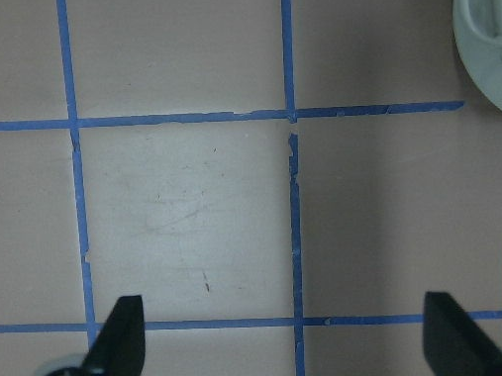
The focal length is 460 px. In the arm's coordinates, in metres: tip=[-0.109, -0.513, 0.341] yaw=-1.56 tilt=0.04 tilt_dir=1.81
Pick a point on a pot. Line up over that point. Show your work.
Pot: pixel (499, 50)
Where the gripper would land: (266, 156)
Offset right in the picture ≈ 0.202 m
Offset up in the picture ≈ 0.105 m
Picture right, in the arm's axes = (cos(yaw), sin(yaw)) = (cos(-1.56), sin(-1.56)) = (0.011, -1.000)
Picture up, in the arm's axes = (-sin(yaw), cos(yaw)) = (1.000, 0.011)
Move = offset right × picture right + offset up × picture up = 0.202 × (0.011, -1.000) + 0.105 × (1.000, 0.011) = (0.107, -0.201) m
Target = tip + move = (-0.109, -0.513) + (0.107, -0.201) = (-0.002, -0.714) m
Distance to move = √(0.107² + (-0.201)²) = 0.228 m
Lined up already (within 0.02 m)? 0.228 ≥ 0.02, so no
